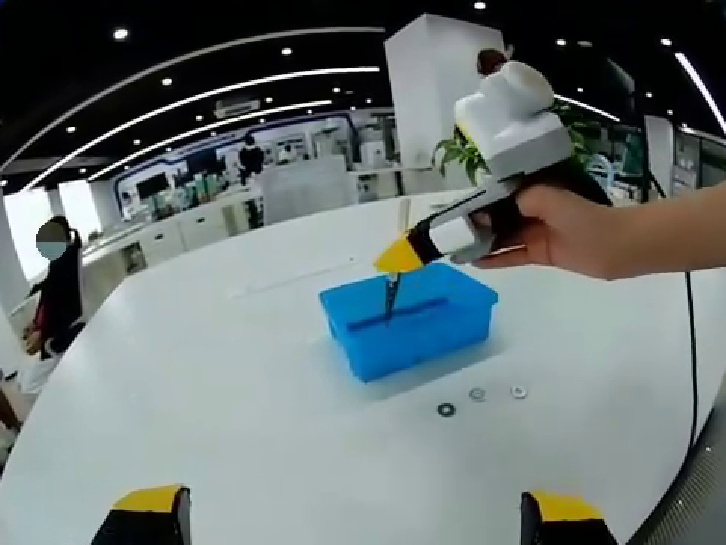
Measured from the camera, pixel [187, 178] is 4.75 metres away.
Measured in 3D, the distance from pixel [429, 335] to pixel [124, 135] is 6.10 metres.
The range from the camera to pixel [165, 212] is 4.44 metres.
